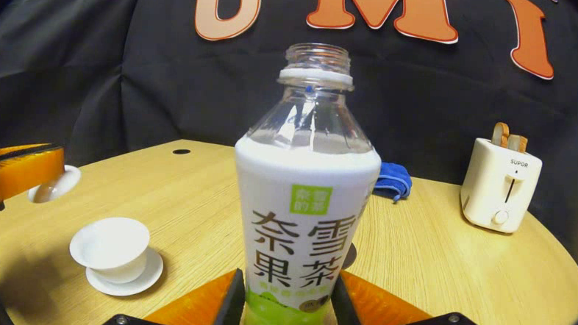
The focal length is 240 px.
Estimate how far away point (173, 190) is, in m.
0.383
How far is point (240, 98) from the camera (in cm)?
57.6
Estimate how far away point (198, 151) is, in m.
0.607
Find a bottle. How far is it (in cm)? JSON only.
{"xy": [307, 160], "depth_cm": 6.9}
